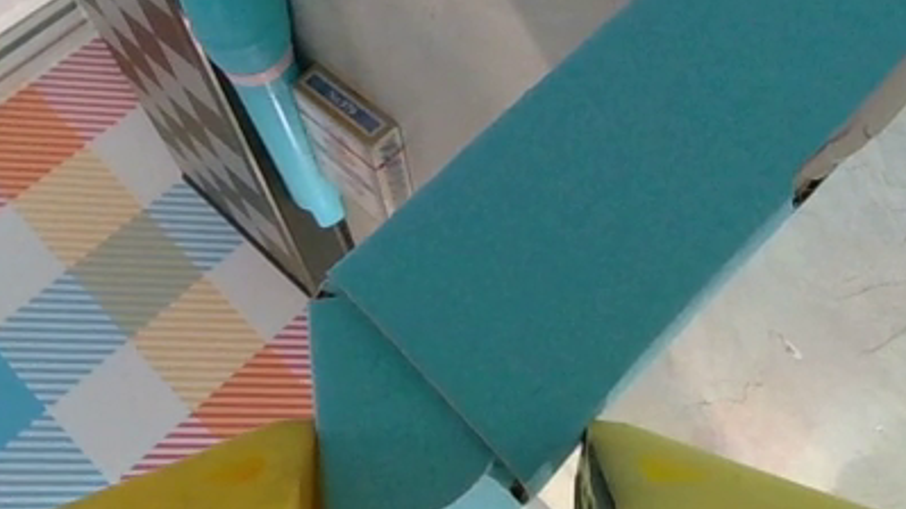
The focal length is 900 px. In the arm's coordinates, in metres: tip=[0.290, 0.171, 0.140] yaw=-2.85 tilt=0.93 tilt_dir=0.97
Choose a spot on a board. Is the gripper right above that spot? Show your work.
Board: at (153, 39)
Where the gripper would land: (451, 467)
Gap right in the image ~ -0.321 m
Gap up in the image ~ -0.281 m, ignoring height (the point only appears above the landing spot because of the viewpoint)
Image right, in the arm's axes = (cos(yaw), sin(yaw)) = (cos(-2.85), sin(-2.85)) = (-0.958, -0.287)
Image up, in the arm's axes = (-sin(yaw), cos(yaw)) = (0.287, -0.958)
Move = gap right * image right + gap up * image up = -0.321 * (-0.958, -0.287) + (-0.281) * (0.287, -0.958) = (0.227, 0.361) m
Goal = tip + move = (0.290, 0.171) + (0.227, 0.361) = (0.517, 0.532) m
Distance to move = sqrt(0.227**2 + 0.361**2) = 0.426 m
Lined up (within 0.02 m)? 0.426 >= 0.02, so no
